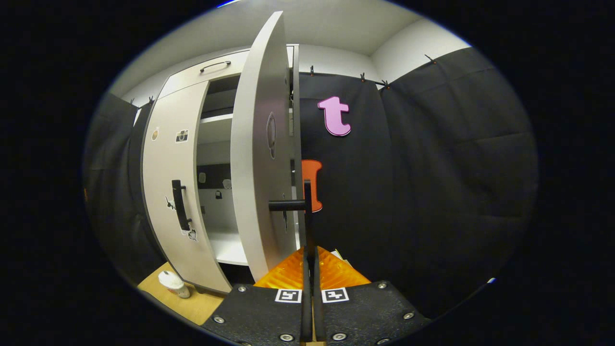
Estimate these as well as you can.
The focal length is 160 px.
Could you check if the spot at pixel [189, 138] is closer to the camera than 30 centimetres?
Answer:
yes
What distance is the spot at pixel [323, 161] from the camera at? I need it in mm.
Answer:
That's 408 millimetres.
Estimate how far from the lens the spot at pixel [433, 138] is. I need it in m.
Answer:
It's roughly 0.327 metres from the lens.
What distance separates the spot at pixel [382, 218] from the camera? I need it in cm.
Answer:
That's 46.0 centimetres.
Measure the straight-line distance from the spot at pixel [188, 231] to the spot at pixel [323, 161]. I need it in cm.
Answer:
Somewhere around 35.4 centimetres.
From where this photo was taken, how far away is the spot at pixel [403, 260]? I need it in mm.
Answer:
It's about 390 millimetres away.
